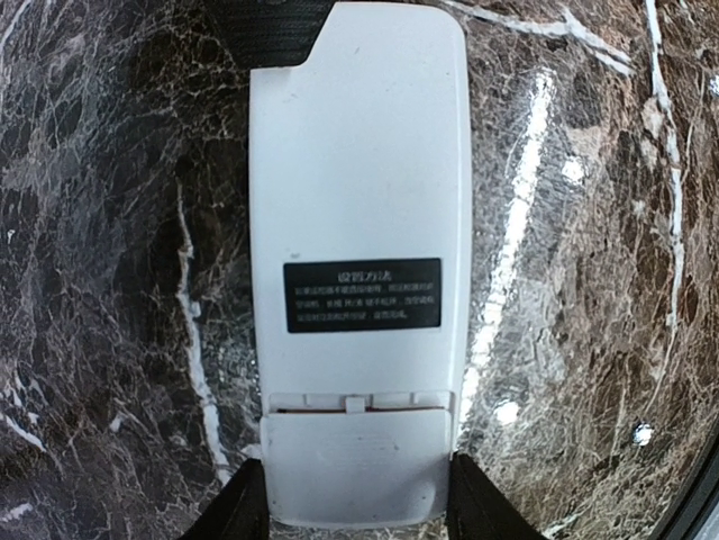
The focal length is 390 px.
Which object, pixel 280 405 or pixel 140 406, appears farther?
pixel 140 406

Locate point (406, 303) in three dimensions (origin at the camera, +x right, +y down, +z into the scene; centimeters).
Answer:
(1.3, 0.7, 8.9)

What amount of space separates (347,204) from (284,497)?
76 millimetres

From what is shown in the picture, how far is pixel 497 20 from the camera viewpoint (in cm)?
9.6

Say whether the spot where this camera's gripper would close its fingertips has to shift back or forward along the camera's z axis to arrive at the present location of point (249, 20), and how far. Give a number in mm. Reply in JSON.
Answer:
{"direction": "back", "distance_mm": 32}

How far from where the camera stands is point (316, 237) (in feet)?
0.280

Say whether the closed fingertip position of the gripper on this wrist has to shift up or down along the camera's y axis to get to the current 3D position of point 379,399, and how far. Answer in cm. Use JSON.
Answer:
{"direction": "up", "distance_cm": 2.3}

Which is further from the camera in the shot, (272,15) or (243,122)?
(243,122)

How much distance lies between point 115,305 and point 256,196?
0.218 ft

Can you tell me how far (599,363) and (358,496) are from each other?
0.298ft

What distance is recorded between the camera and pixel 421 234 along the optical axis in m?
0.086

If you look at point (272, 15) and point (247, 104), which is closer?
point (272, 15)

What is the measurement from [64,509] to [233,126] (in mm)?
186

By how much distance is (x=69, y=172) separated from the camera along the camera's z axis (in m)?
0.103

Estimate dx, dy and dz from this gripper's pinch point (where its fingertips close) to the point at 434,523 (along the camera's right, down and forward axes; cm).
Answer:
(2.9, 4.0, 2.8)

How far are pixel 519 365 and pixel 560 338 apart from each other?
0.016 metres

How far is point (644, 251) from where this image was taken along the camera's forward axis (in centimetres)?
10.6

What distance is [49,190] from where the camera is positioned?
10.3 centimetres

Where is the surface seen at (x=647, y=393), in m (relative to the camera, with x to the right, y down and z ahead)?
(0.116, 0.047, 0.113)

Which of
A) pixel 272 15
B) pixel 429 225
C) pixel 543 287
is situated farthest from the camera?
pixel 543 287

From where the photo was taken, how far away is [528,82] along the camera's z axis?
0.099 metres

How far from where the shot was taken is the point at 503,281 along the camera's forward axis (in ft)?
0.352

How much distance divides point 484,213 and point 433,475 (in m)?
0.073

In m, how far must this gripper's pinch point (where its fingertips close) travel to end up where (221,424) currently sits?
0.050

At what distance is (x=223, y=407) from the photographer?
11.3 cm

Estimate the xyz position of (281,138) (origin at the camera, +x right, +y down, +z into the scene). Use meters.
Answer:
(-0.015, -0.030, 0.082)

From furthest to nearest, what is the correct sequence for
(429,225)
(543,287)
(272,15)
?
1. (543,287)
2. (429,225)
3. (272,15)
